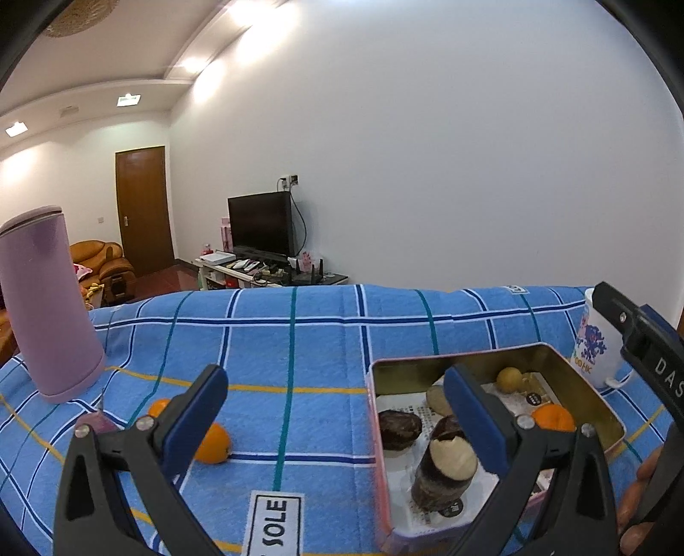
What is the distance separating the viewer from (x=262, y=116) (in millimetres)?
1712

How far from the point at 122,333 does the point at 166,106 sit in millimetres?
4717

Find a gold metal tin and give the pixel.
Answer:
(598,410)

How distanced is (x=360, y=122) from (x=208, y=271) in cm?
180.9

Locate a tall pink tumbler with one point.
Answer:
[46,299]

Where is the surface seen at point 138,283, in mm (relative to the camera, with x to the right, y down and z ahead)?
(-2934, -137, 3120)

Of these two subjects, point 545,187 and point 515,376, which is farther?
point 545,187

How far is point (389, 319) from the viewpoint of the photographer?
0.289 meters

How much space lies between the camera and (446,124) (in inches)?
38.63

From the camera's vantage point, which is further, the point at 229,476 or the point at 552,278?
the point at 552,278

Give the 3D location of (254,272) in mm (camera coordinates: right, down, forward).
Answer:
(-550, -139, 1731)

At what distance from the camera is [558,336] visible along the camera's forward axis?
258 millimetres

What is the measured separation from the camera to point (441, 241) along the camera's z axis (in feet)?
3.943

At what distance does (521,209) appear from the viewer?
89.6cm

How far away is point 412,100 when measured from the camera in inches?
40.56

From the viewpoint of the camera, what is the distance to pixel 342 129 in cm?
134.7

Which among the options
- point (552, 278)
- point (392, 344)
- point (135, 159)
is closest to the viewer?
point (392, 344)

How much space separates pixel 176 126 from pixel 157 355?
4345 mm

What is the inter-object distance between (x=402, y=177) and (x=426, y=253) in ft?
1.363
